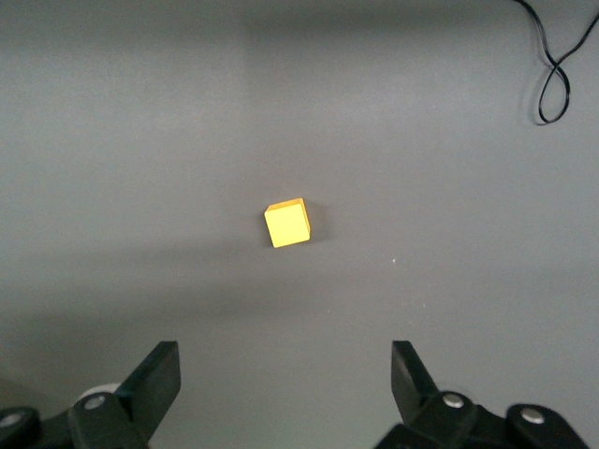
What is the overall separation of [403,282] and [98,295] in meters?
0.471

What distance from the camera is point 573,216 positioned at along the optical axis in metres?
0.513

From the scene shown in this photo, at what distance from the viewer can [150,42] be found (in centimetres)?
47.7

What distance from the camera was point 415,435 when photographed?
85 millimetres

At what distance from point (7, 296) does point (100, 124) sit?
0.319 metres

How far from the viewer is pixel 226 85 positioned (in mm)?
486

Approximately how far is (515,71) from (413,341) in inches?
16.16

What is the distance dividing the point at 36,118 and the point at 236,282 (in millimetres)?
365

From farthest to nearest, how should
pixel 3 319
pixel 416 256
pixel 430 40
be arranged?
pixel 3 319, pixel 416 256, pixel 430 40

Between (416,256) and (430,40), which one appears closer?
(430,40)

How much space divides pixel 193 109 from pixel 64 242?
11.21 inches

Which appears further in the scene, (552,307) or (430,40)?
(552,307)

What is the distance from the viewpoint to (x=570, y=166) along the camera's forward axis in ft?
1.632

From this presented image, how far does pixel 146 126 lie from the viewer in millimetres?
501

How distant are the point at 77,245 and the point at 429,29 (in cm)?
58.5

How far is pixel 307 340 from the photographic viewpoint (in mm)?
569

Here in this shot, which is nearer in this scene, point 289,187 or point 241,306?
point 289,187

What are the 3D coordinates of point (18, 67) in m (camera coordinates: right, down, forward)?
(-0.386, -0.215, 0.489)

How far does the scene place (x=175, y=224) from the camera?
1.745 feet

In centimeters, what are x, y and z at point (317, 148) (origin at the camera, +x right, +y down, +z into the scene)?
(2.2, -10.7, 50.1)

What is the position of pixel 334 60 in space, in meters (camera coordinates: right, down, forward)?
(0.043, -0.218, 0.475)

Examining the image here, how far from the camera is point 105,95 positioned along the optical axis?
0.494m

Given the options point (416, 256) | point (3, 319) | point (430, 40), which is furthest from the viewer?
point (3, 319)
